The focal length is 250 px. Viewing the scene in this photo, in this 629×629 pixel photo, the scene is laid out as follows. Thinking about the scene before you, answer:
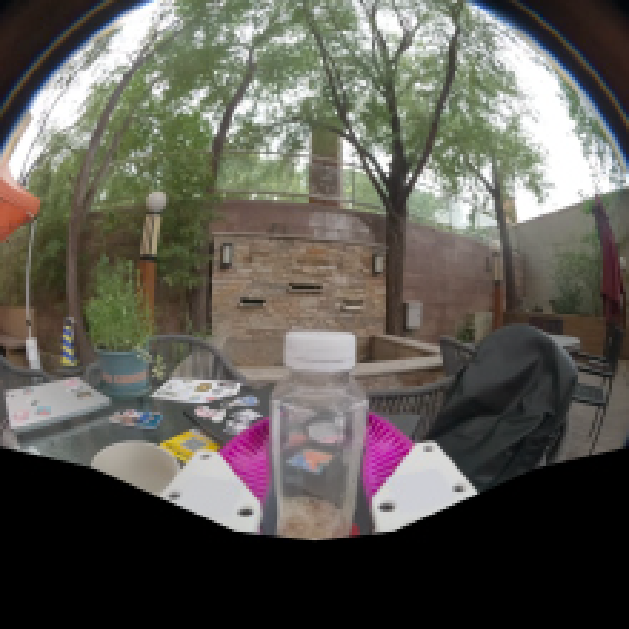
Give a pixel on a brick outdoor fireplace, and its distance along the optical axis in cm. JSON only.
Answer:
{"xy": [298, 281], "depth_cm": 315.8}

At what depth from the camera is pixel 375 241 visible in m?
3.322

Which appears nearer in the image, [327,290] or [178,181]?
[178,181]

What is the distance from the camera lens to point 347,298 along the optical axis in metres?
3.313

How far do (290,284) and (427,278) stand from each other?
1.974 meters

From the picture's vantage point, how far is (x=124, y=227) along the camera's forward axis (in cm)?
209.1

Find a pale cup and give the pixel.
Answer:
(138,464)

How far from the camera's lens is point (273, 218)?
3006mm

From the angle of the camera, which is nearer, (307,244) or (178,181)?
(178,181)

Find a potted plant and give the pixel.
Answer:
(121, 344)

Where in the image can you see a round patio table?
[110,430]

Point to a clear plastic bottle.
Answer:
[318, 438]

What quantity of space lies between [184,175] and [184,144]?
18.90 inches

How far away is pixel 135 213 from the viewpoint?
211.4cm

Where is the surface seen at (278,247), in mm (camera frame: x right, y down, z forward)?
(-454, -851, 3069)

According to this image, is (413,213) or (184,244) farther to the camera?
(413,213)

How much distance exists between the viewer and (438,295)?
11.257ft

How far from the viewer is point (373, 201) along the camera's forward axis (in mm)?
3195

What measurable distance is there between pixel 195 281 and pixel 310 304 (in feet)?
4.748

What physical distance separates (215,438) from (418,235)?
143.85 inches

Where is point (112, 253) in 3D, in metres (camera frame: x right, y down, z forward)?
(-2.318, -0.701, 2.079)

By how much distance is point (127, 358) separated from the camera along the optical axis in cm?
42.9
